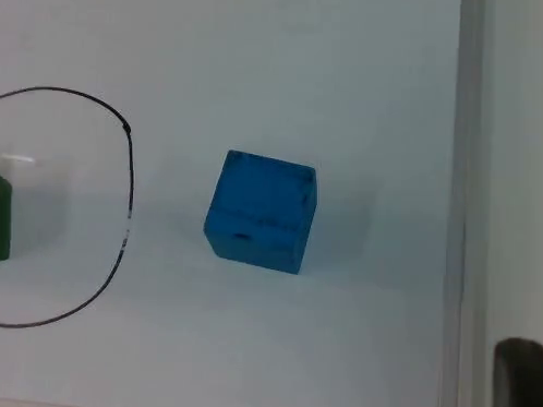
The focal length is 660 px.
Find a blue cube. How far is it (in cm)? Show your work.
Location: (265, 198)
Endpoints: (249, 263), (272, 159)
Size in pixels = sqrt((272 - 249)^2 + (263 - 159)^2) = 107 px
Physical size: about 6.3 cm
Depth = focal length * physical size / size in pixels = 660 * 6.3 / 107 = 38.9 cm
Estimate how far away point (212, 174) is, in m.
0.42
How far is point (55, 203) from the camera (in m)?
0.41
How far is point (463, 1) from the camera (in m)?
0.47
